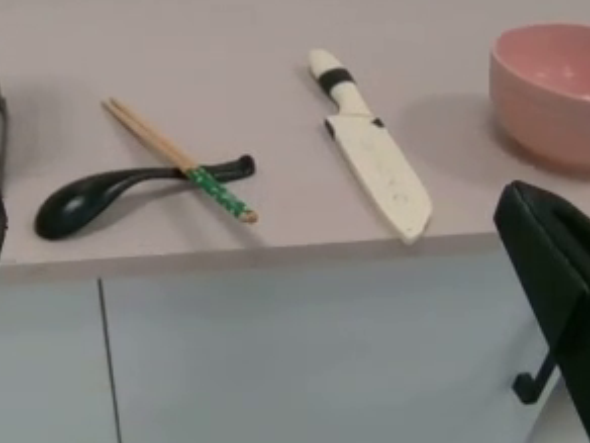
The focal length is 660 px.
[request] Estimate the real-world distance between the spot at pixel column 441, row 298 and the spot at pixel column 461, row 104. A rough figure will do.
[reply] ~8 inches.
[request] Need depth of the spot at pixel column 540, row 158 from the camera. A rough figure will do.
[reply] ~22 inches.
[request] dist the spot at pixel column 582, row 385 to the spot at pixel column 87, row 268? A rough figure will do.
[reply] ~14 inches.
